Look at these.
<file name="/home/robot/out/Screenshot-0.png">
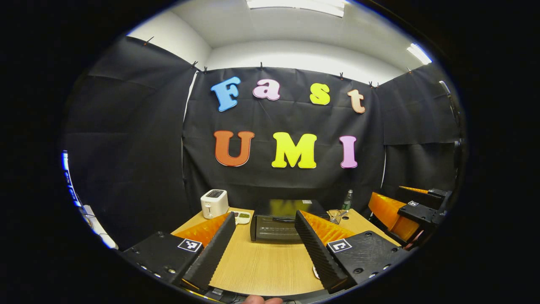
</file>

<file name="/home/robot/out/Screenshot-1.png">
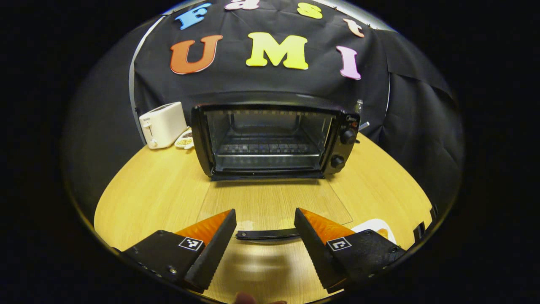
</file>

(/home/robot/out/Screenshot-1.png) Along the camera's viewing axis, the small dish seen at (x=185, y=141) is 40.8 cm out.
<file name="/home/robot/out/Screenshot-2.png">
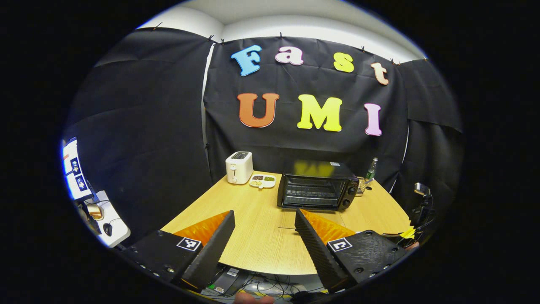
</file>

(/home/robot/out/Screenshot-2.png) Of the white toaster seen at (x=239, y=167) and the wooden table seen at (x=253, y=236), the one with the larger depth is the white toaster.
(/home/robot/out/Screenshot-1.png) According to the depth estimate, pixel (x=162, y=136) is 36.0 cm from the camera.
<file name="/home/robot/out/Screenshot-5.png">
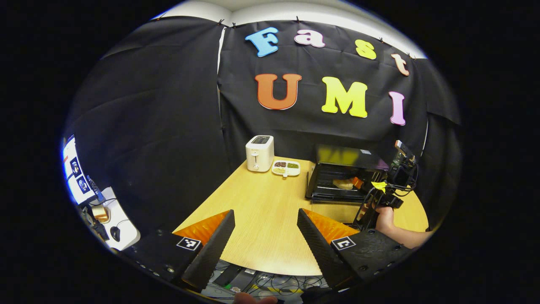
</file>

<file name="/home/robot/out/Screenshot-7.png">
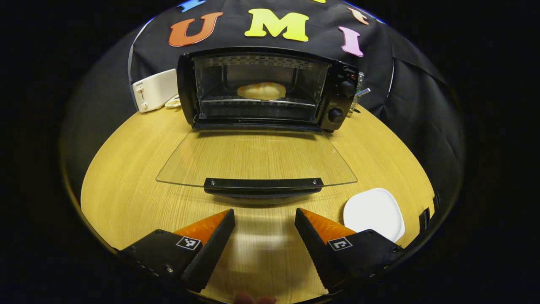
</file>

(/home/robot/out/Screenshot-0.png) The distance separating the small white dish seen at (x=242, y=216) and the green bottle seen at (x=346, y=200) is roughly 62.8 cm.
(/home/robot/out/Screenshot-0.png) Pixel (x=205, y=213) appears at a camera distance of 61.2 cm.
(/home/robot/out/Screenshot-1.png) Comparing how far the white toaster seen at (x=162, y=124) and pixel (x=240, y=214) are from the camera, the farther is the white toaster seen at (x=162, y=124).
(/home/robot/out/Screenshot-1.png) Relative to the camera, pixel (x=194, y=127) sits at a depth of 20.6 cm.
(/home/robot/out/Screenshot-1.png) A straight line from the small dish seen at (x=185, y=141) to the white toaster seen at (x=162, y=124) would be 11.3 cm long.
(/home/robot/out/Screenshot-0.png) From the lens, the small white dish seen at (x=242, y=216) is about 69.5 cm away.
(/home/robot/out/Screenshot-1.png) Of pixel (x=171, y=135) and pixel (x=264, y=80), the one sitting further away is pixel (x=264, y=80).
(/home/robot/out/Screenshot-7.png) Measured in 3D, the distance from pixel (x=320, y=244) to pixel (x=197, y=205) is 14.4 cm.
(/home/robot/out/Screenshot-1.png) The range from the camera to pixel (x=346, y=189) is 25.3 cm.
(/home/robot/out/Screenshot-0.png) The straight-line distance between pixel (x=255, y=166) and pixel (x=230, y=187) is 24.9 cm.
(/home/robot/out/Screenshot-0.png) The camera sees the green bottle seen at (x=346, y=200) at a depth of 67.4 cm.
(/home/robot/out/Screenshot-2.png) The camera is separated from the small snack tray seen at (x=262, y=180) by 74.9 cm.
